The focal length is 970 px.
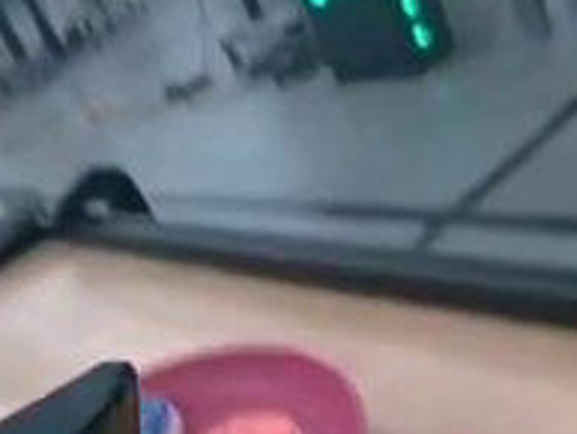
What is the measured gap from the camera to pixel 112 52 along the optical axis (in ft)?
14.779

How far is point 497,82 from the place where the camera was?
329.1 centimetres

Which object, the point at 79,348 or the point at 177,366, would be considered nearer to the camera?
the point at 177,366

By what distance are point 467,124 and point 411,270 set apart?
2675 mm

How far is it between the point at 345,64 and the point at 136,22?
3.624 ft

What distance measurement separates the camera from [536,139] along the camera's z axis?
277.0 centimetres

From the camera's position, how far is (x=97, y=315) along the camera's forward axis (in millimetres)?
614

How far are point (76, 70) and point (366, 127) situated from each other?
66.92 inches

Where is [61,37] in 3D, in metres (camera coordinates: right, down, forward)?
(-1.008, -0.797, 4.457)

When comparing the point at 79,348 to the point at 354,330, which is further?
the point at 79,348

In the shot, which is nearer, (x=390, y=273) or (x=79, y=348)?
(x=390, y=273)

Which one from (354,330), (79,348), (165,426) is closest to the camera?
(165,426)

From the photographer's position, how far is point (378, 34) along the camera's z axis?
3.723 m

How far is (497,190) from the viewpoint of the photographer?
8.452 feet

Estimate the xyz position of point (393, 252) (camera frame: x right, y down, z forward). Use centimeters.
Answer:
(5.3, 1.8, 48.9)

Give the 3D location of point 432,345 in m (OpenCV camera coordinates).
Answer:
(0.064, 0.057, 0.427)

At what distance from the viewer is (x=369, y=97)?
12.104 ft

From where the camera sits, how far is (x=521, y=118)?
2.940 m

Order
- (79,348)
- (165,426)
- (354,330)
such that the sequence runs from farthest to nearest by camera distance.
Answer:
(79,348) > (354,330) > (165,426)

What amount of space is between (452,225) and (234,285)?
6.599 ft

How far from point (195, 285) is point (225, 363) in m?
0.168

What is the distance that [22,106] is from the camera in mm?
4495

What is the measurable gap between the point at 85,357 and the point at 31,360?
46 millimetres
